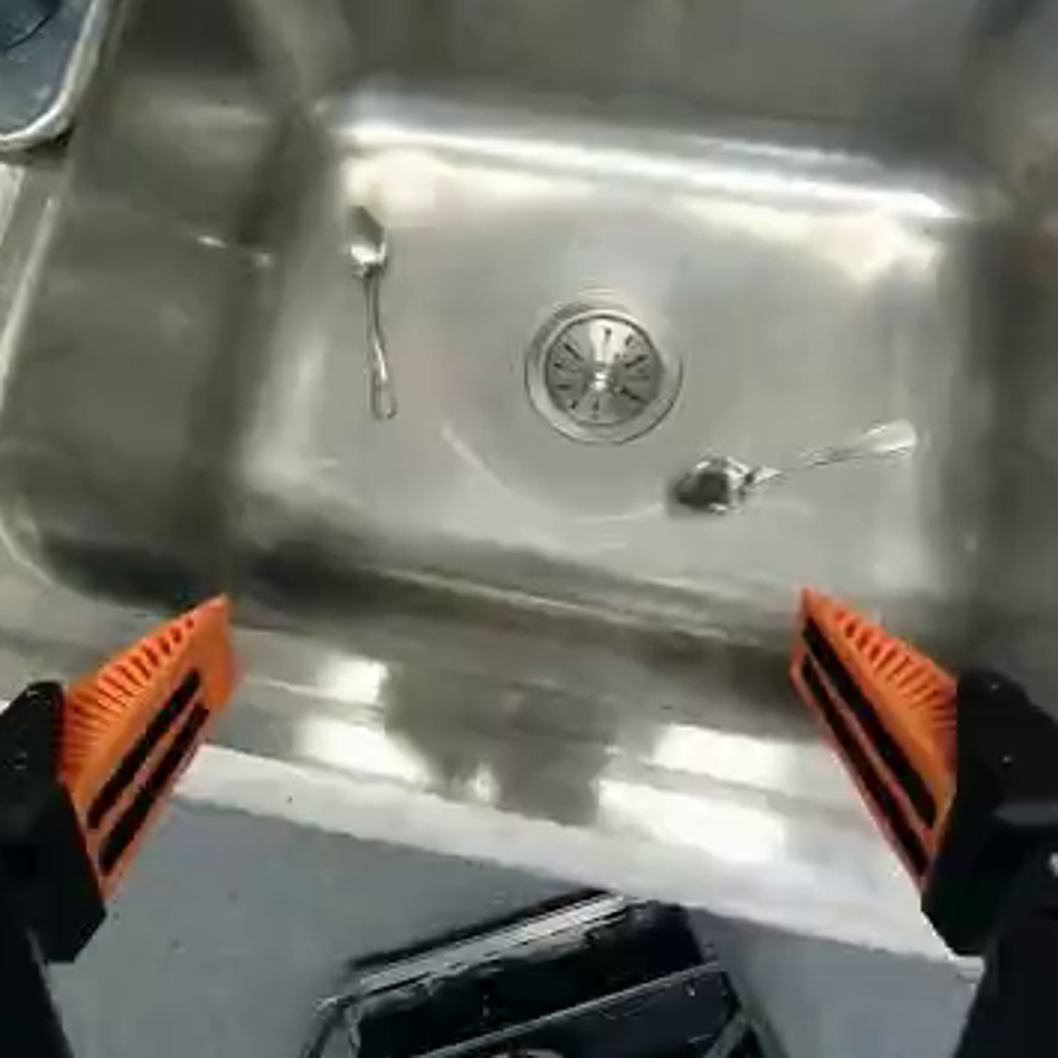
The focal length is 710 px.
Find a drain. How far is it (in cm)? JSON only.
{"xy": [603, 379], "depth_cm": 52.4}
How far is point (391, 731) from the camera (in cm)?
28.1
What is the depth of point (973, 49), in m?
0.41
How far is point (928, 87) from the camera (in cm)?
44.8
